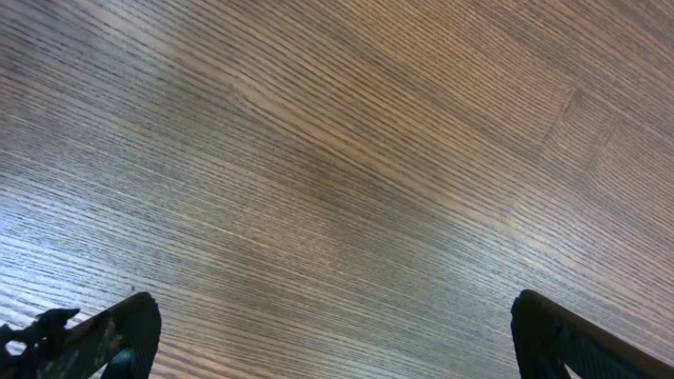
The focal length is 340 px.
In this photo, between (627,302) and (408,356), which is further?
(627,302)

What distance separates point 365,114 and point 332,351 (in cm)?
13.1

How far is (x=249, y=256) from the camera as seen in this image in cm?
17.4

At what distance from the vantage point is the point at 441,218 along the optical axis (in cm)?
19.1

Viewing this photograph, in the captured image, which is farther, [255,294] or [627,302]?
[627,302]

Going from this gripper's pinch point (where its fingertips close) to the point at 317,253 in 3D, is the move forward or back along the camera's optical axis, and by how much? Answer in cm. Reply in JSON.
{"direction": "forward", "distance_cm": 8.5}

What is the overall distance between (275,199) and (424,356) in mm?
130

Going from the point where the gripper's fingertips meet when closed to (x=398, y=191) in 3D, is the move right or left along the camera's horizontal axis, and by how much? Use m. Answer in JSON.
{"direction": "right", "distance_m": 0.033}

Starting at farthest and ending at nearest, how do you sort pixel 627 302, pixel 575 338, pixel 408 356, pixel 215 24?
pixel 627 302
pixel 408 356
pixel 215 24
pixel 575 338

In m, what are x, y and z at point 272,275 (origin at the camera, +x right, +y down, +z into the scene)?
(-0.035, 0.044, 0.178)

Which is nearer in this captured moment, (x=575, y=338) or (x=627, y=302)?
(x=575, y=338)

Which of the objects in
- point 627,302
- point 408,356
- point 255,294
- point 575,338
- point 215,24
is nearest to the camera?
point 575,338

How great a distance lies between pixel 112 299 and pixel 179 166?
73 mm

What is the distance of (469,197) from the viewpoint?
19.2 cm

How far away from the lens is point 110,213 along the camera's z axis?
15.8cm

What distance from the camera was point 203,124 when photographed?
16.0 centimetres

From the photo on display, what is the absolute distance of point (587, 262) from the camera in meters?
0.216

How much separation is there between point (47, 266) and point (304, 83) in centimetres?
14.7

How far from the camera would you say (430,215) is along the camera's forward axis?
19.0 cm

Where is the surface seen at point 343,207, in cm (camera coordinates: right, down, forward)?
(0.3, 0.9, 17.9)

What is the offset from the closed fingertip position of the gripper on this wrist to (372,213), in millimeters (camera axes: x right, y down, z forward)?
(19, -22, 88)

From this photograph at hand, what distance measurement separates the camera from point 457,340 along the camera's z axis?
206 mm

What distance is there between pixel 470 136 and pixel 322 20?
0.098m

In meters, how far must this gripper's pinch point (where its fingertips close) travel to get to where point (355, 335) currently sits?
0.109

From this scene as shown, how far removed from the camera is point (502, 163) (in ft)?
0.633

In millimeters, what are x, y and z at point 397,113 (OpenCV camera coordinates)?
(30, -40, 177)

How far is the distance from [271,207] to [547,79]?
168 mm
